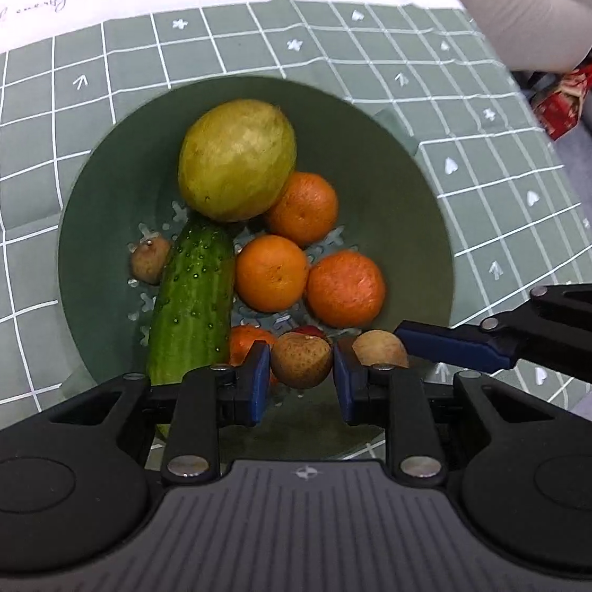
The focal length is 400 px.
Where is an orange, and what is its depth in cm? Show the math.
Position in the image: (346, 288)
Opposite edges: (306, 289), (385, 289)
Span in pixels = 385 − 306 = 79 px
Physical span ≈ 4.7 cm
Depth = focal length × physical span ÷ span in pixels = 400 × 4.7 ÷ 79 = 23.8 cm
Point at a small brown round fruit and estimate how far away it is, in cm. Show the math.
Position in the image: (302, 360)
Opposite edges: (296, 389), (305, 334)
Span in pixels = √((305 − 296)² + (389 − 334)²) = 56 px
Physical span ≈ 2.1 cm
Depth = focal length × physical span ÷ span in pixels = 400 × 2.1 ÷ 56 = 15.0 cm
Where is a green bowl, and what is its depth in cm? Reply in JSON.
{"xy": [125, 193], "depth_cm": 19.4}
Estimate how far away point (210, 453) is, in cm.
6.5
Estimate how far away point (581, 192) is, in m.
1.036
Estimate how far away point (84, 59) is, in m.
0.263
